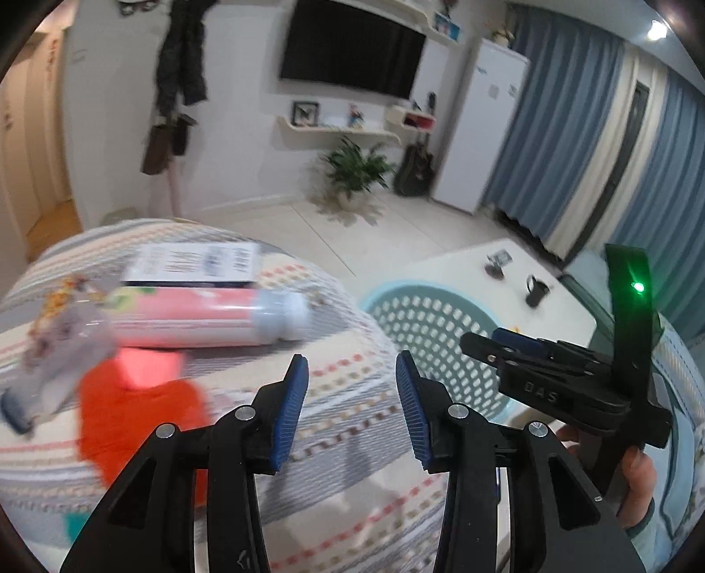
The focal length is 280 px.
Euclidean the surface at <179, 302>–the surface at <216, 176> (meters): 1.67
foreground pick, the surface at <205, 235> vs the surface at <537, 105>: surface at <205, 235>
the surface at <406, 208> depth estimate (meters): 2.24
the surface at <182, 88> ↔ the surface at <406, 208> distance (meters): 1.90
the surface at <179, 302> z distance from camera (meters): 0.17
